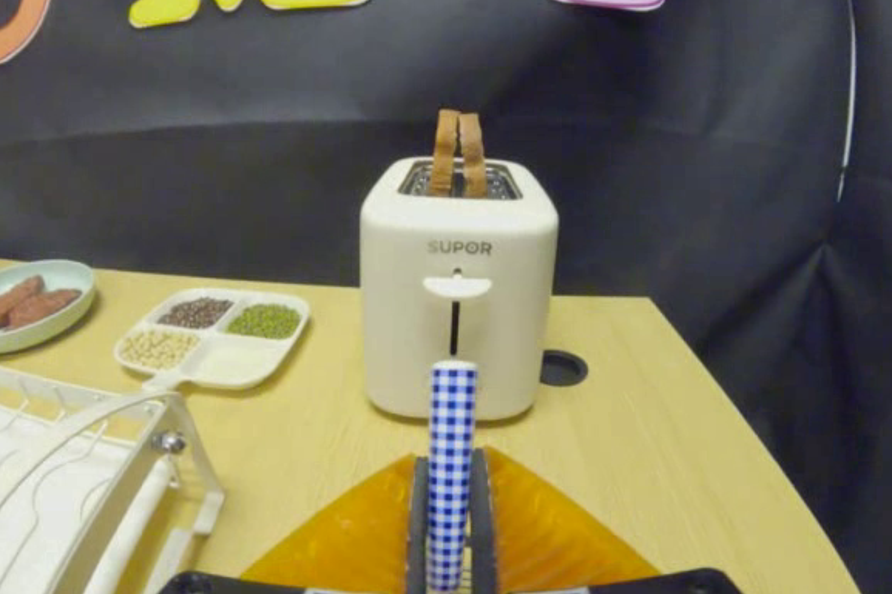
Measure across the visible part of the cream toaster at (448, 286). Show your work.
Physical span ≈ 11.2 cm
Edges: (360, 285), (551, 289)
Span in pixels = √((551 - 360)² + (289 - 285)²) = 191 px
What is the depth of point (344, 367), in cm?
38.8
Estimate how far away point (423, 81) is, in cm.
53.5
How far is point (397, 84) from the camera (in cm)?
53.5
